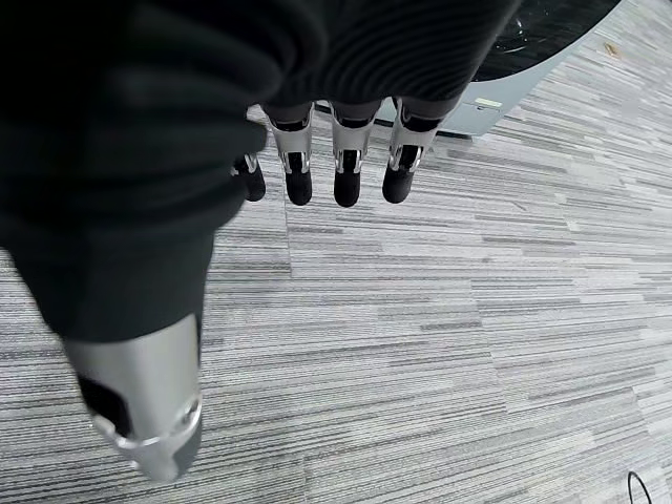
nearer item, the point at column 277, row 391 vs the point at column 192, row 130:
the point at column 192, row 130
the point at column 624, row 303 compared to the point at column 229, row 368, nearer:
the point at column 229, row 368
the point at column 277, row 391 to the point at column 177, row 135 straight line:
0.57 metres
the point at column 177, row 135 distance from viewpoint:
0.04 metres
depth of the point at column 381, row 89:
0.08 metres
the point at column 377, row 413 z distance from camera:
0.61 metres
real distance the point at column 381, row 89 to the point at column 377, row 413:
0.63 metres
